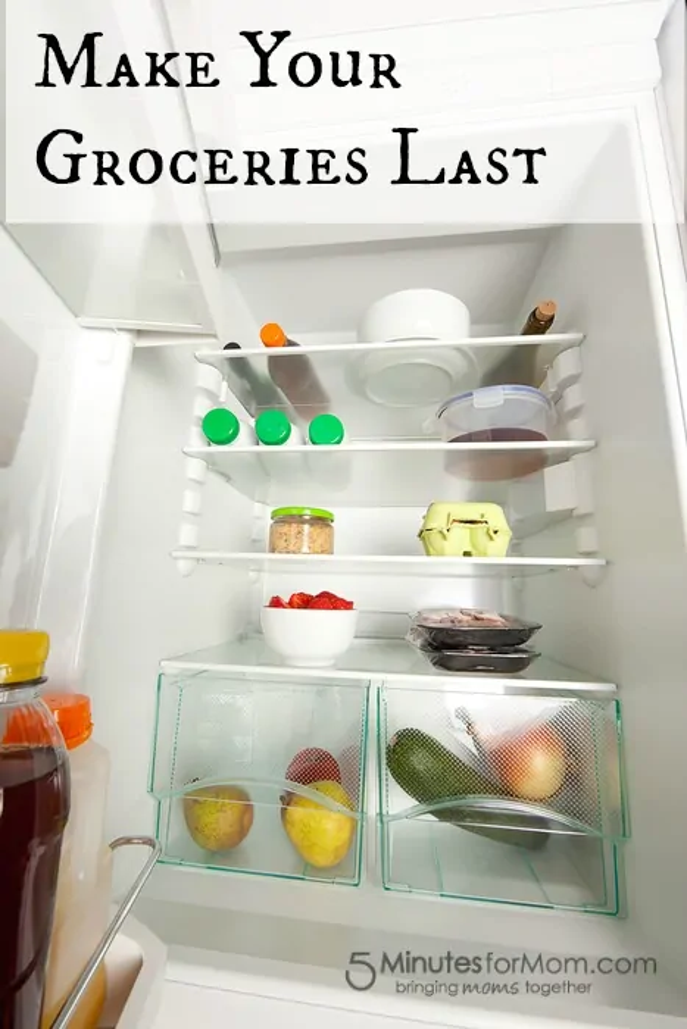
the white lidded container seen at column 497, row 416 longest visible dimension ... 14 cm
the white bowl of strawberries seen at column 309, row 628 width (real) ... 10 cm
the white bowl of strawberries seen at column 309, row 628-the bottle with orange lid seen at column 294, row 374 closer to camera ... the white bowl of strawberries
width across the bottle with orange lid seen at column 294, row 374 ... 6 cm
